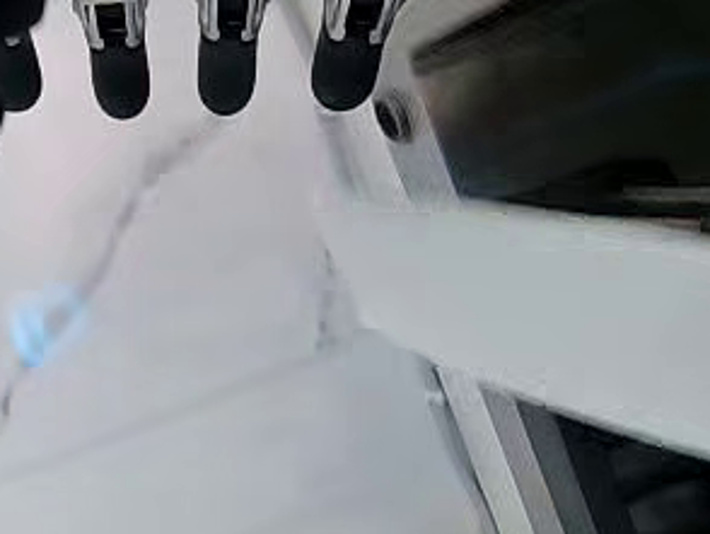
1. What's the distance from my viewpoint to the point at [208, 172], in mm? Tell me briefly.
512 millimetres or so.
2. Kindly provide the distance between the point at [92, 310] and the point at [264, 472]. In mm, please. Tell me briefly.
It comes to 166 millimetres.
3. Check whether the point at [479, 324] lies at a greater depth than the point at [264, 472].
Nope
4. How far away does the point at [438, 262] sit from the point where this was shot, in mm? Tell me briefly.
Around 182 millimetres.
5. Depth reading at the point at [76, 274], in mm? Tell me briefly.
That's 501 millimetres.
6. I'd like the distance from the camera to the point at [92, 310]. In mm, please. Tell me briefly.
Roughly 508 millimetres.
7. Where along the depth axis is the point at [97, 363], counting from the camera, in mm? Tell me briefly.
515 millimetres, roughly.
